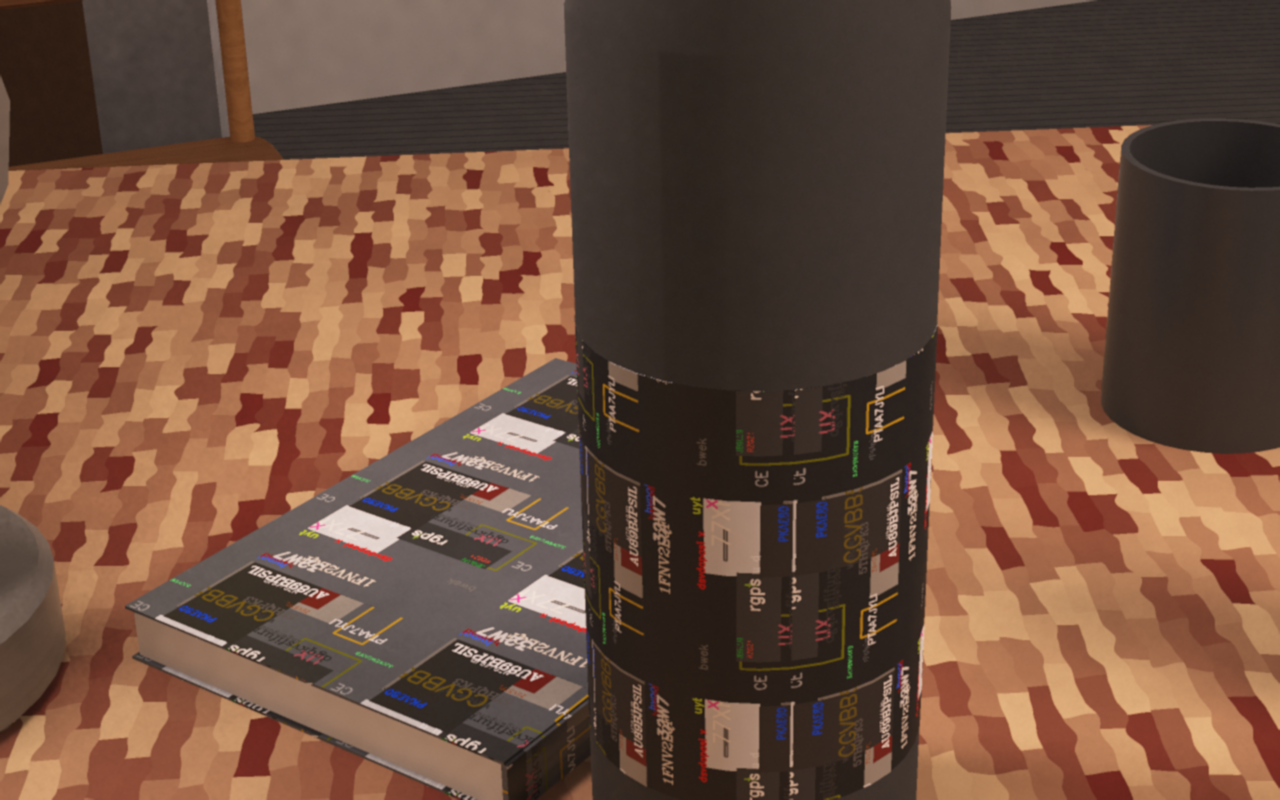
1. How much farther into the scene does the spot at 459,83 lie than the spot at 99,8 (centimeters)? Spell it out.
One hundred sixteen centimetres
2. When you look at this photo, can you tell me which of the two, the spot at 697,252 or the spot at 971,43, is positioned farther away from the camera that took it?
The spot at 971,43
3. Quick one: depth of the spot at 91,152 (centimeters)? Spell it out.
Three hundred sixty-one centimetres
